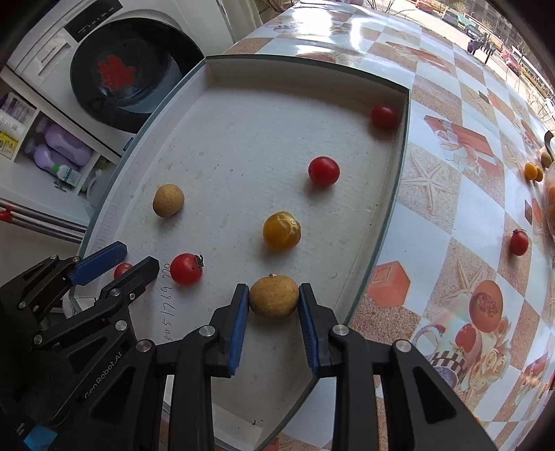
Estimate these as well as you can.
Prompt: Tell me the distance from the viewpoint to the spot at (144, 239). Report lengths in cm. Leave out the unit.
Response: 15.8

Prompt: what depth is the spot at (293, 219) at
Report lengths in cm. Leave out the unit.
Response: 12.3

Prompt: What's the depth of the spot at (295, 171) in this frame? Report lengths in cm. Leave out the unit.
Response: 14.6

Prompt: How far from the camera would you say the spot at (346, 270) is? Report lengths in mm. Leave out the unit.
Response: 127

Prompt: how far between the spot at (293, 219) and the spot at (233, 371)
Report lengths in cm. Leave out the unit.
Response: 8.7

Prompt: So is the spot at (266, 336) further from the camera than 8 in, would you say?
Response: no

